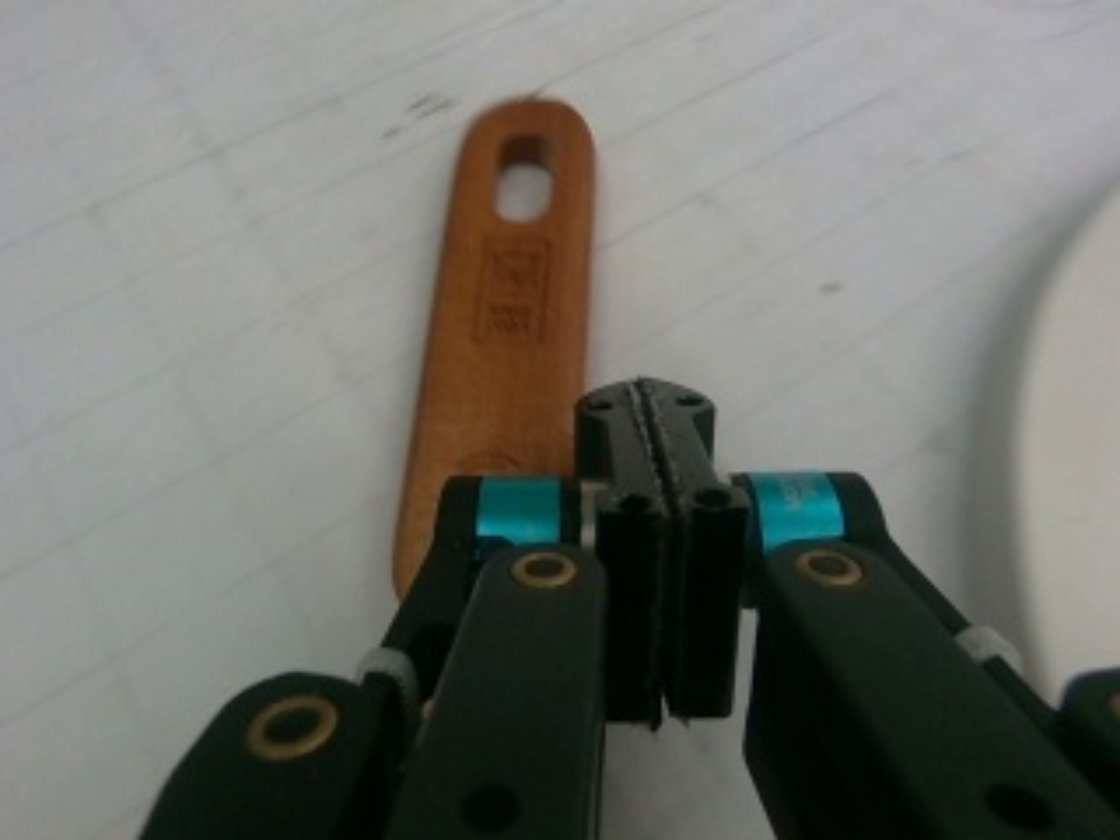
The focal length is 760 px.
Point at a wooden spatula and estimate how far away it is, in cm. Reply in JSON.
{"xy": [505, 341], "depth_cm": 11.9}
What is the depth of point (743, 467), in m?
0.112
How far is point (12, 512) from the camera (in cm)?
11.1
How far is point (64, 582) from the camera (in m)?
0.106
